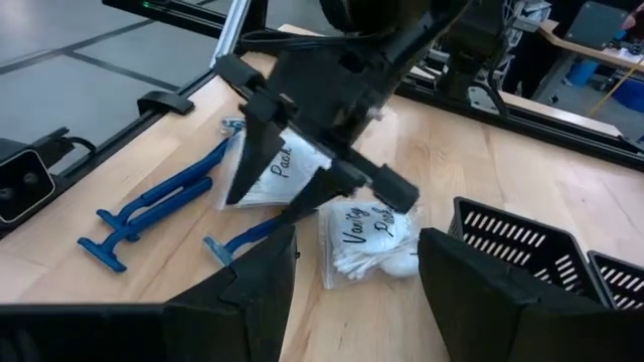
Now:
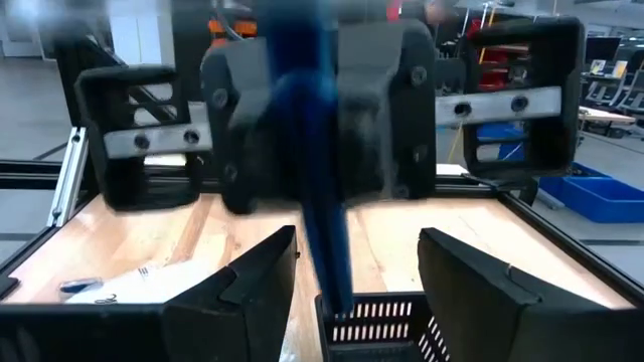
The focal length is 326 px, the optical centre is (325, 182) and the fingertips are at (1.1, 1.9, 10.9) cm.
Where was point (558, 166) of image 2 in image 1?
out of view
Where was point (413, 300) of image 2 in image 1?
[548, 233]
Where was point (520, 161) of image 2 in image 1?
out of view
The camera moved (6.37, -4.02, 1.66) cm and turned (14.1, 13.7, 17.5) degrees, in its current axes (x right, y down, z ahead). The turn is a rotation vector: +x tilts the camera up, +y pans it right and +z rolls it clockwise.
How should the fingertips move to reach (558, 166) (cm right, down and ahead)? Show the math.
In image 1: out of view, so can't triangulate
Estimated depth ~ 12.3 cm
Right of the camera = (x - centre x) * depth / focal length = (558 - 325) * 12.3 / 326 = 8.8 cm
Down from the camera = (y - centre y) * depth / focal length = (166 - 182) * 12.3 / 326 = -0.6 cm
From the fingertips = (right, down, depth) - fingertips = (8.8, -0.6, 12.3) - (1.1, 1.9, 10.9) = (7.7, -2.5, 1.4) cm
Would the fingertips close on that exact spot? no
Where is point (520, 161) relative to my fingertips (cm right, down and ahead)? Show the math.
In image 1: out of view, so can't triangulate
Estimated depth ~ 12.9 cm
Right of the camera = (x - centre x) * depth / focal length = (520 - 325) * 12.9 / 326 = 7.7 cm
Down from the camera = (y - centre y) * depth / focal length = (161 - 182) * 12.9 / 326 = -0.8 cm
From the fingertips = (right, down, depth) - fingertips = (7.7, -0.8, 12.9) - (1.1, 1.9, 10.9) = (6.6, -2.7, 2.0) cm
Would the fingertips close on that exact spot? no
